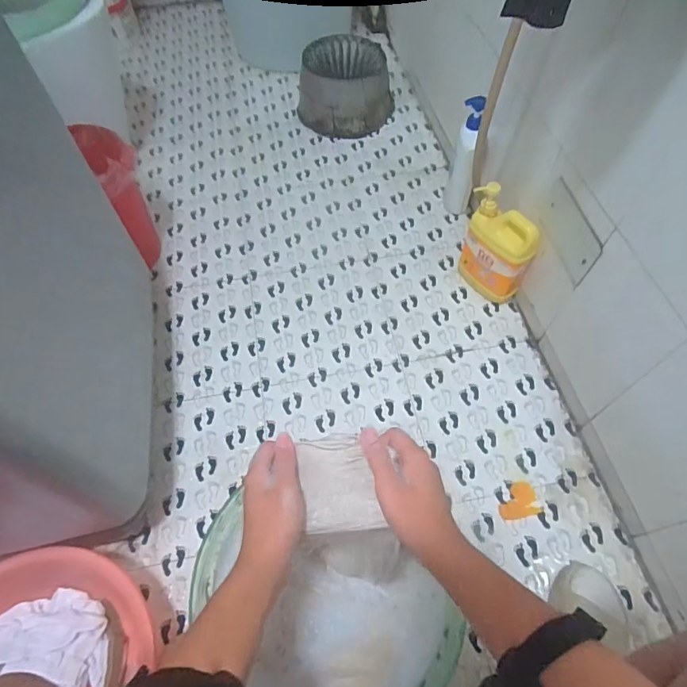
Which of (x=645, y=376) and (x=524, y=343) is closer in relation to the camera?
(x=645, y=376)

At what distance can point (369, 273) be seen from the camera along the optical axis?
3.601 ft

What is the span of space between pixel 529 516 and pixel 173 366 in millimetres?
760

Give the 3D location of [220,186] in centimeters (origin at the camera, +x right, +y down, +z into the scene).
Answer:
(-33.8, -43.4, 125.7)

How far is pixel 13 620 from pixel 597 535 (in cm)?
95.5

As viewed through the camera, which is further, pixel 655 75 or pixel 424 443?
pixel 424 443

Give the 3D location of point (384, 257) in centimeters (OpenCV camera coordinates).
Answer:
(10.1, -21.2, 112.2)

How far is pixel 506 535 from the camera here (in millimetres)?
795

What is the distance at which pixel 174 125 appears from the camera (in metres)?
1.40

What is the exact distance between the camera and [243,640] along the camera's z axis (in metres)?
0.34

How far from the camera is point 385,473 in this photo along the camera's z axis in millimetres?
422

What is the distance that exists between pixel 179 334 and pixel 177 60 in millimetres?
1140

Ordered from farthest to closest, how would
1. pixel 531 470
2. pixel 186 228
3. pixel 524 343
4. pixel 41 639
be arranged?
1. pixel 186 228
2. pixel 524 343
3. pixel 531 470
4. pixel 41 639

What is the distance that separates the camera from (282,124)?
4.610 ft

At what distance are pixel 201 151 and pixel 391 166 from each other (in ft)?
1.84

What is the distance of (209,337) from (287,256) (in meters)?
0.28

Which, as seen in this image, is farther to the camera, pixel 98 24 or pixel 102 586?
pixel 98 24

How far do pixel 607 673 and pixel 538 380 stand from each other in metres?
0.70

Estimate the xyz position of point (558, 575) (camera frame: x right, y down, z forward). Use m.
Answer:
(0.351, 0.380, 0.747)

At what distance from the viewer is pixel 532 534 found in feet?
2.61

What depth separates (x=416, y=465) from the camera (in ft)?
1.44

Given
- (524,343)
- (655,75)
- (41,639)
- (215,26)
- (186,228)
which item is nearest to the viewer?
(655,75)

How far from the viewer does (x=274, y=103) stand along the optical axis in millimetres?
1454
